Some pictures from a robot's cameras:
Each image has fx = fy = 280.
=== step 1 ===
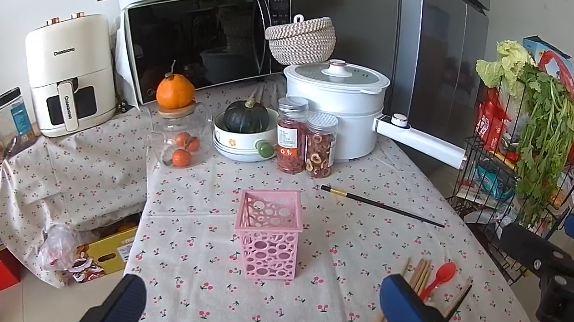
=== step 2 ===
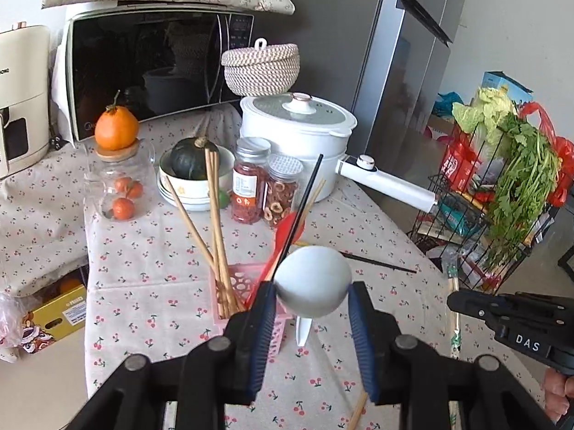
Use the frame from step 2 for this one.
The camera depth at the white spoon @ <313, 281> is 12.0 centimetres.
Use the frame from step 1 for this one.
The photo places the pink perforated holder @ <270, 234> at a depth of 31.8 centimetres.
